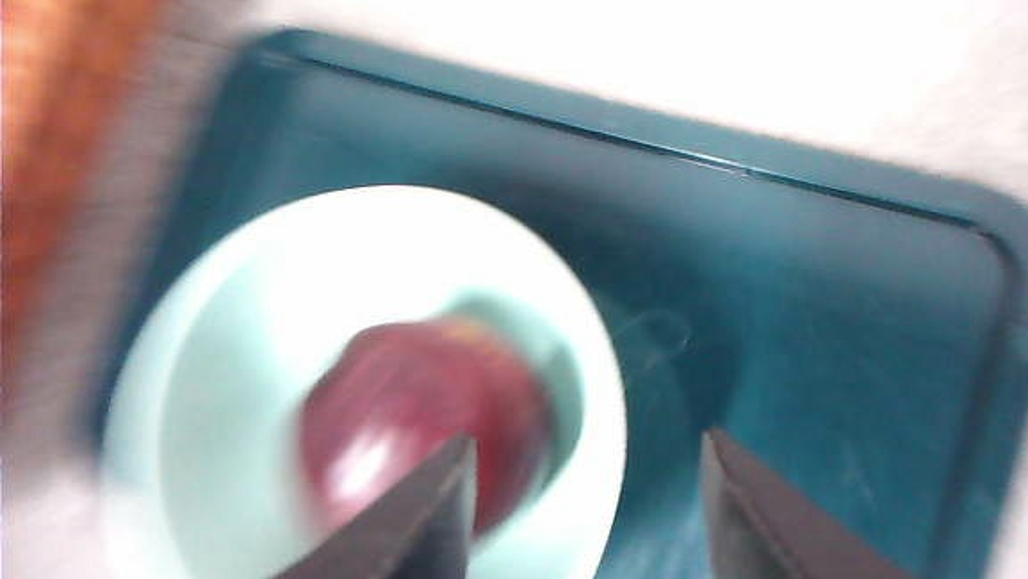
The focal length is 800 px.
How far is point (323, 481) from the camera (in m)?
0.180
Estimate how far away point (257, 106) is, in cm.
27.2
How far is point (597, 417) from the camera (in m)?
0.174
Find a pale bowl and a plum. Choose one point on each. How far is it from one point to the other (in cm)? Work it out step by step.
Pale bowl: pixel (216, 376), depth ≈ 20.9 cm
Plum: pixel (417, 421), depth ≈ 17.7 cm
Gap across the image ≈ 5.9 cm
Depth gap = 20.9 - 17.7 = 3.2 cm
Total distance = sqrt(gap across the image^2 + depth gap^2) = sqrt(5.9^2 + 3.2^2) = 6.7 cm
